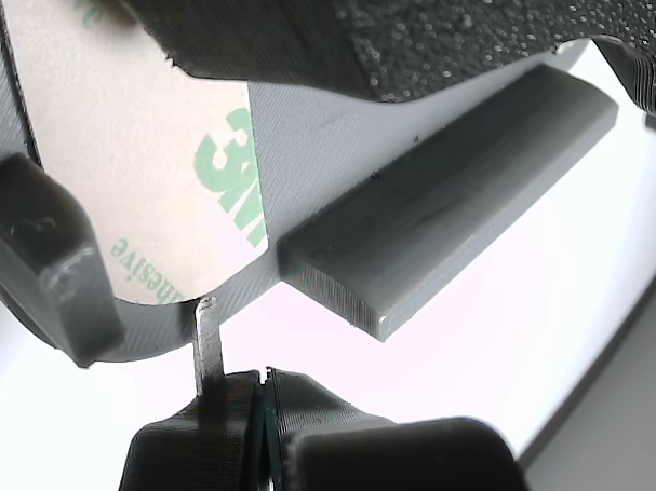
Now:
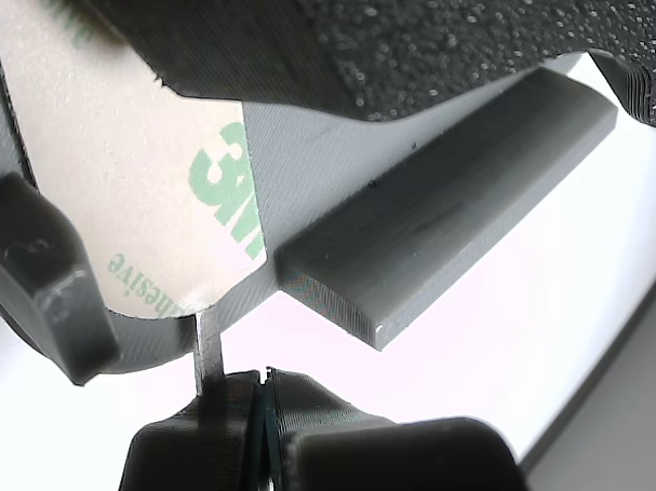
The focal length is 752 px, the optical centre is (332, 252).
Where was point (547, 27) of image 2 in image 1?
[560, 11]
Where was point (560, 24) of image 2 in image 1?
[573, 8]
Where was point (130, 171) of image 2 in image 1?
[135, 154]
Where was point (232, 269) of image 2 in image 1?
[235, 257]
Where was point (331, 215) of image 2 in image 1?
[334, 205]
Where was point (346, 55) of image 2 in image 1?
[363, 33]
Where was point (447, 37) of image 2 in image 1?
[463, 17]
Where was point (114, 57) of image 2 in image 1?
[123, 38]
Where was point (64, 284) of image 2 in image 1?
[71, 262]
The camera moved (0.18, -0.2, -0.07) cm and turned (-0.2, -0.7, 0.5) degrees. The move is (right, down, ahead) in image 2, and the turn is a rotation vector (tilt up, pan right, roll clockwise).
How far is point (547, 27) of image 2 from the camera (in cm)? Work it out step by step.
Same point in image 1: (560, 11)
Lens distortion: too large to triangulate
Depth ≈ 6.1 cm
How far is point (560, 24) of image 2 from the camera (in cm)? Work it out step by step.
Same point in image 1: (573, 8)
Lens distortion: too large to triangulate
Depth ≈ 6.2 cm
